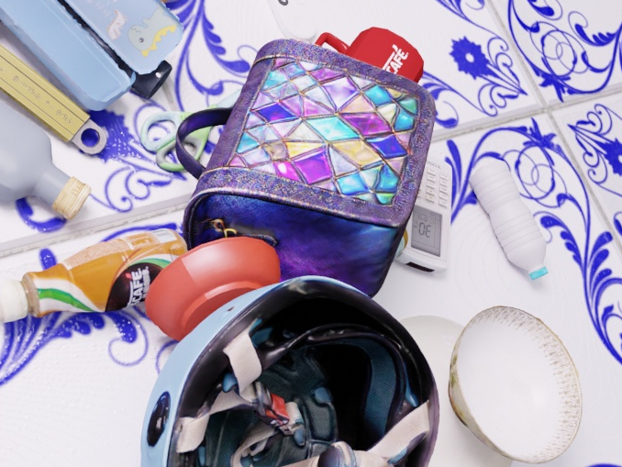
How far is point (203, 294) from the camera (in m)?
0.690
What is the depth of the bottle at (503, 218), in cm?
93.2
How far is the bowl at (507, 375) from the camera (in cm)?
78.7
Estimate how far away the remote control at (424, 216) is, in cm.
89.8
